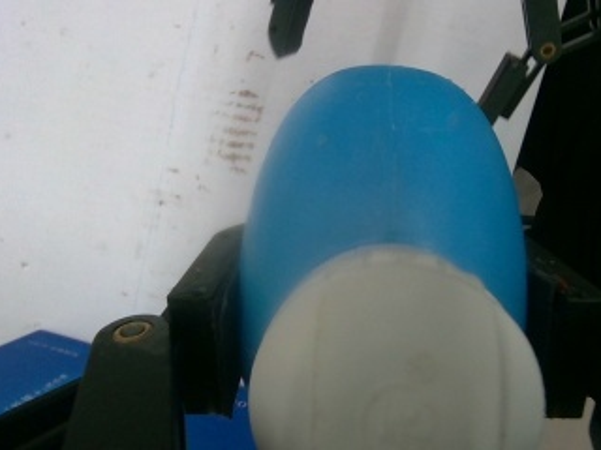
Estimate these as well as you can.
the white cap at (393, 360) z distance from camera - 54 millimetres
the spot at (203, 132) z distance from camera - 369 millimetres
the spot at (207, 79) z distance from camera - 364 millimetres
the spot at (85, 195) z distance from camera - 389 millimetres
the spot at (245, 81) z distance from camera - 360 millimetres
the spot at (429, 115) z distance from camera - 78 millimetres
